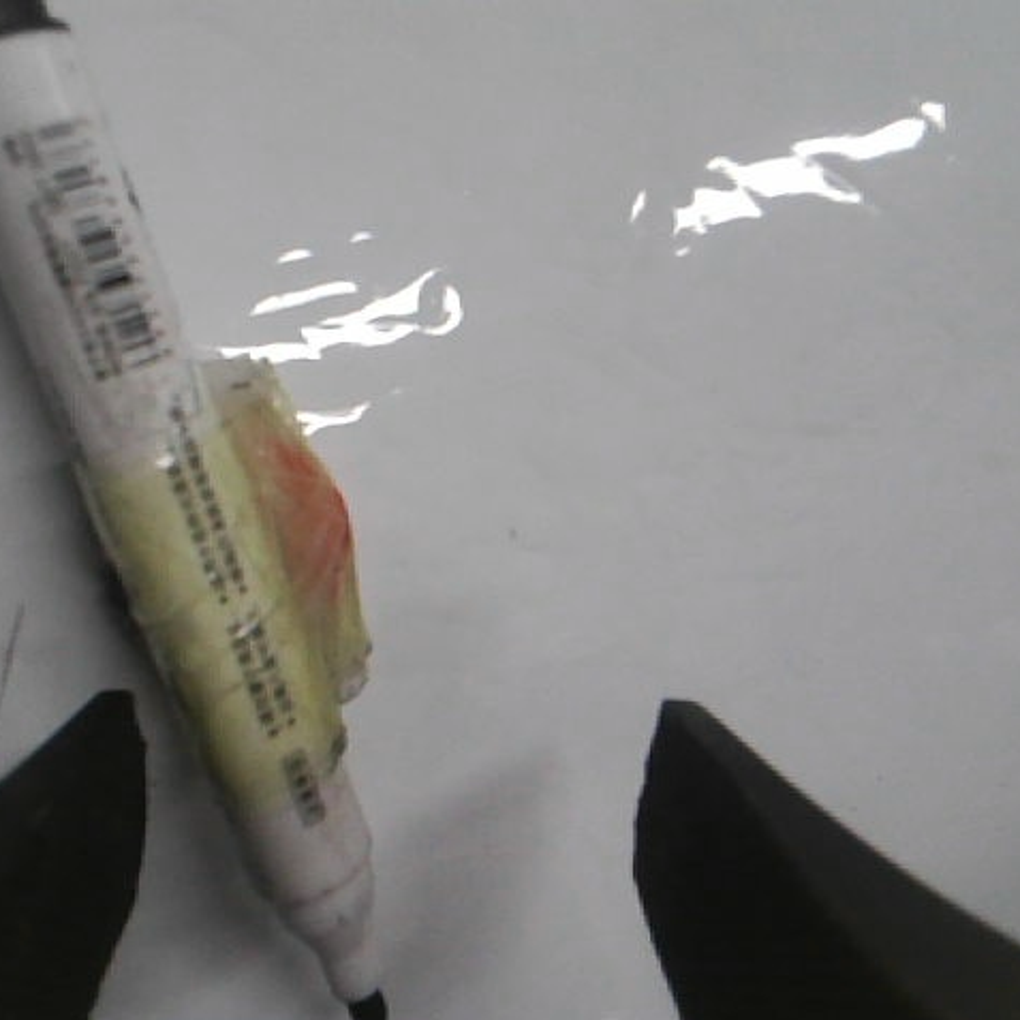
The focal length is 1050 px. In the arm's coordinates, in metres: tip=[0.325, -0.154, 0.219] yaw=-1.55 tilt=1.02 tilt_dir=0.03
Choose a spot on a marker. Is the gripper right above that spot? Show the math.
Marker: pixel (217, 514)
Going straight down, the gripper lands at: (385, 897)
Gap right in the picture ≈ -0.020 m
Gap up in the picture ≈ 0.019 m
Picture right, in the arm's axes = (cos(yaw), sin(yaw)) = (cos(-1.55), sin(-1.55)) = (0.021, -1.000)
Picture up, in the arm's axes = (-sin(yaw), cos(yaw)) = (1.000, 0.021)
Move = gap right × picture right + gap up × picture up = -0.020 × (0.021, -1.000) + 0.019 × (1.000, 0.021) = (0.019, 0.020) m
Target = tip + move = (0.325, -0.154) + (0.019, 0.020) = (0.344, -0.134) m
Length of the move = √(0.019² + 0.020²) = 0.028 m
Lined up (within 0.02 m)? 0.028 ≥ 0.02, so no
